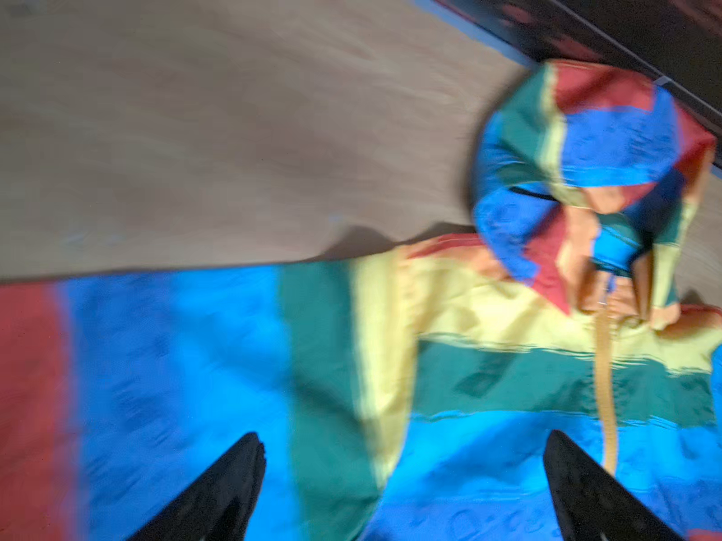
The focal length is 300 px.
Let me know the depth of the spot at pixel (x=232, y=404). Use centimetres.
20 centimetres or so.
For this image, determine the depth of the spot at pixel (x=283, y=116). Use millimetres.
It's roughly 232 millimetres from the lens.
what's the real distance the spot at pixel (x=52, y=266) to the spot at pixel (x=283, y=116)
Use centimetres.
Roughly 16 centimetres in a straight line.
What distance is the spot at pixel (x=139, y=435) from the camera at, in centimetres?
About 18 centimetres.
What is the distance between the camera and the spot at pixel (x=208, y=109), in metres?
Around 0.22 metres.
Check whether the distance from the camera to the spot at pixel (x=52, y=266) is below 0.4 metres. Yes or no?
Yes.
